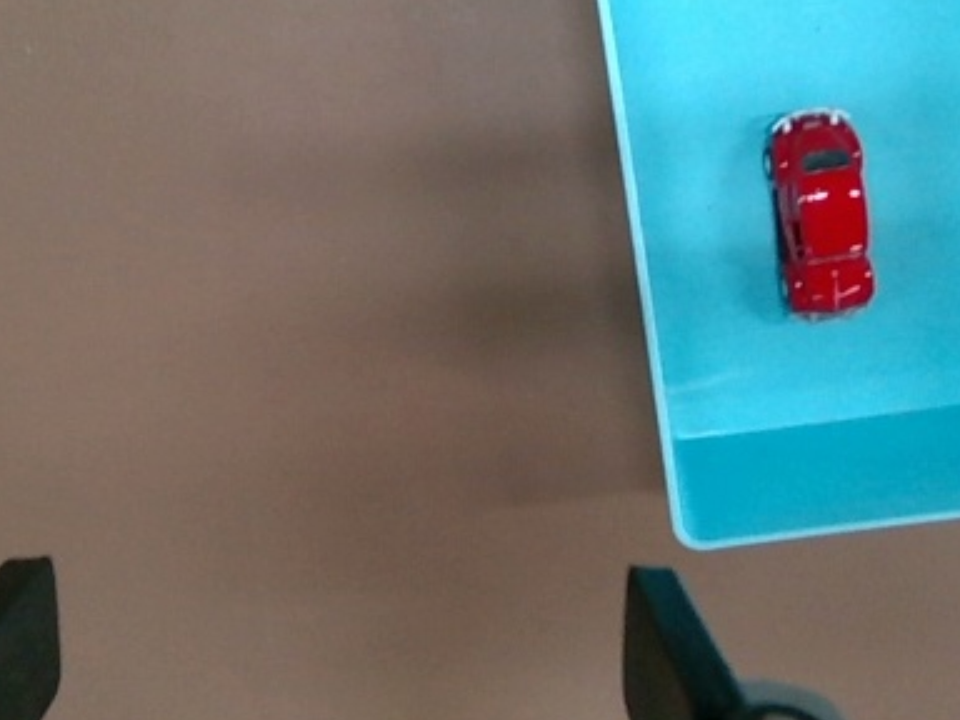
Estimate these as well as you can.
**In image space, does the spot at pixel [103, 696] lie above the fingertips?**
no

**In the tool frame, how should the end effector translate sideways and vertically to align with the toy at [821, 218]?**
right 22.2 cm, then up 3.1 cm

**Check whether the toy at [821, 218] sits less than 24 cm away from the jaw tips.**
no

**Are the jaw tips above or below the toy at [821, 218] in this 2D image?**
below

